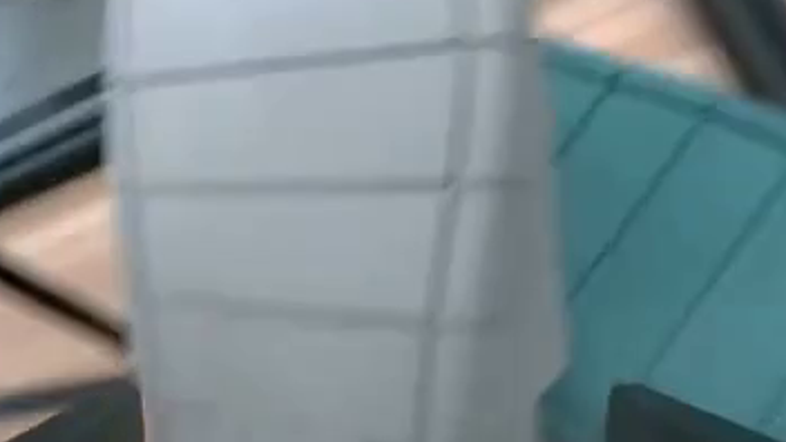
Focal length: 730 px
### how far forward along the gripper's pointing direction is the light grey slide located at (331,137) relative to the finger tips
The along-axis distance from the fingertips to the light grey slide located at (331,137) works out to 0.054 m.

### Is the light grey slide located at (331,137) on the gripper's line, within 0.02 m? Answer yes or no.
no

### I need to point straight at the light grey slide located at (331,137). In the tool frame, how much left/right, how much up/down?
The in-plane displacement from the gripper axis to the light grey slide located at (331,137) amounts to 0.009 m left and 0.032 m up.

